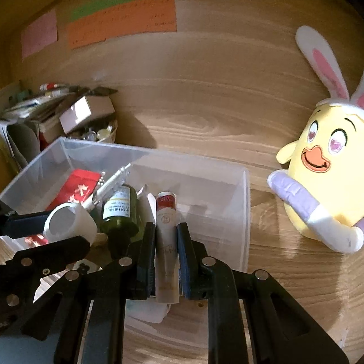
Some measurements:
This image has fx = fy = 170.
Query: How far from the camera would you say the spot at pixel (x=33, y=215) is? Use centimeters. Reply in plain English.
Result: Close to 9.6 centimeters.
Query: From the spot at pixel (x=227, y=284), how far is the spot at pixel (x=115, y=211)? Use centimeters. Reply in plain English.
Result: Somewhere around 12.7 centimeters.
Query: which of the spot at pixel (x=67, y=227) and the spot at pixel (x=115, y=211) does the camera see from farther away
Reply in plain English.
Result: I'd go with the spot at pixel (x=115, y=211).
